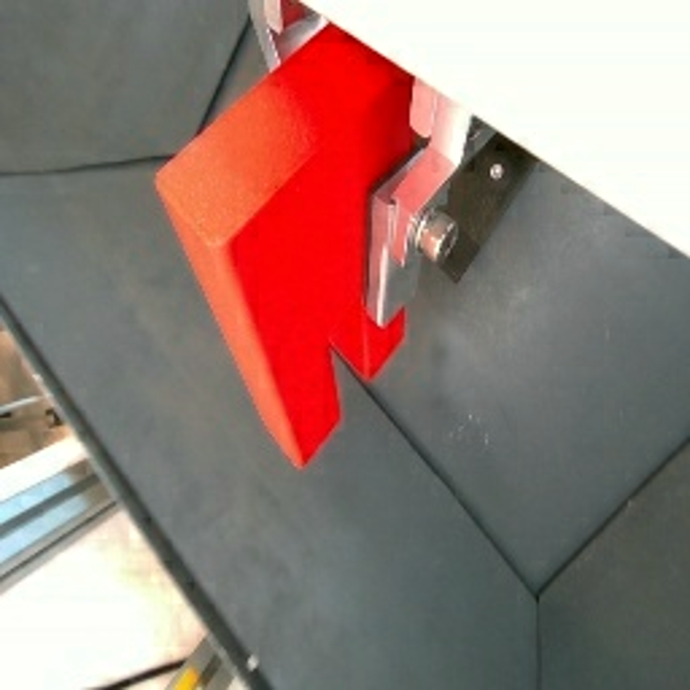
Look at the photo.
<question>At what distance from the camera does point (648,553) appear? Answer in centimeters. Round it. Digits only.</question>
<answer>34</answer>
<question>Tell me the distance between the camera and point (570,278). Answer in centimeters. Round it. Digits only.</question>
<answer>36</answer>
<question>Is point (154,52) nearer to the point the photo was taken from than point (17,375)? Return a boolean.</question>
<answer>true</answer>
<question>Say which is more distant from the camera: point (599,208) or point (243,90).</question>
<answer>point (243,90)</answer>
<question>In this picture, how far from the camera is point (564,198)? Answer in centimeters. Round it. Digits only.</question>
<answer>36</answer>
